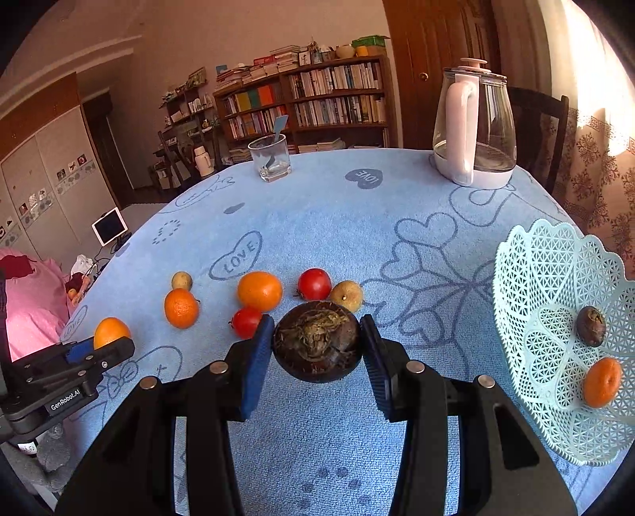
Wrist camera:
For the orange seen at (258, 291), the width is 0.04m.
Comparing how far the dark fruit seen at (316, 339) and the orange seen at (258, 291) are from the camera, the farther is the orange.
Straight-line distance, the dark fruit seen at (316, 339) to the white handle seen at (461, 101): 0.30m.
